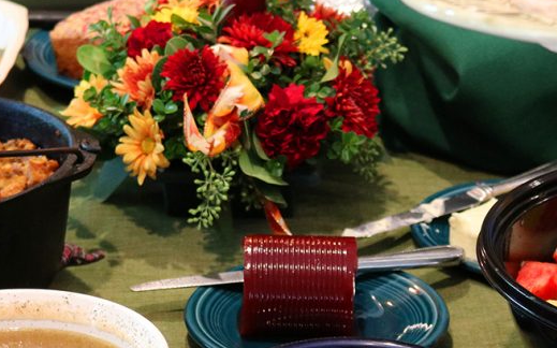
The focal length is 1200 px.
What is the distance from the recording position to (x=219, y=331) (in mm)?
1285

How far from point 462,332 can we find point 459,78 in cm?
47

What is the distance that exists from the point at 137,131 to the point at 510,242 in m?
0.51

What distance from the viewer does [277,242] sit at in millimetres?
1296

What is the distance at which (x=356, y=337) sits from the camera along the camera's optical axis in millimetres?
1214

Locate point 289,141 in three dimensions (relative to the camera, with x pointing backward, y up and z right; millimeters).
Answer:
(-1492, 40, 13)

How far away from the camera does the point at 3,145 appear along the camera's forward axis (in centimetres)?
139

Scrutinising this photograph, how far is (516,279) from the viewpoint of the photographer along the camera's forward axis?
1.20 metres

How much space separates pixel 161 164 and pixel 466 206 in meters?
0.39

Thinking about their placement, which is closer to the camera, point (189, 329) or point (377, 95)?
point (189, 329)

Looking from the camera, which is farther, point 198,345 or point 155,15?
point 155,15

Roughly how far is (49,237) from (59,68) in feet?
2.24

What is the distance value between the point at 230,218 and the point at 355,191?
0.63ft

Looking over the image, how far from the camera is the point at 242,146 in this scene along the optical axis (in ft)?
4.93

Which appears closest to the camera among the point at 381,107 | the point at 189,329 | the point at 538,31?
the point at 538,31

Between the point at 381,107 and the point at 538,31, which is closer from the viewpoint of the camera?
the point at 538,31

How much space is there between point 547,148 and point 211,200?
494 millimetres

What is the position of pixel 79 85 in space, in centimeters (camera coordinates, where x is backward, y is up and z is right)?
(-159, 12, -26)

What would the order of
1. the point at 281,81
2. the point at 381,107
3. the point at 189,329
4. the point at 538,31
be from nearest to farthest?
1. the point at 538,31
2. the point at 189,329
3. the point at 281,81
4. the point at 381,107

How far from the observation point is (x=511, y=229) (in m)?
1.20

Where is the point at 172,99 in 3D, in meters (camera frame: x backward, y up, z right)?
(-1.49, 0.09, -0.13)

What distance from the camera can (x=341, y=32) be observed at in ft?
5.30

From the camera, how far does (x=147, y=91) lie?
4.95ft
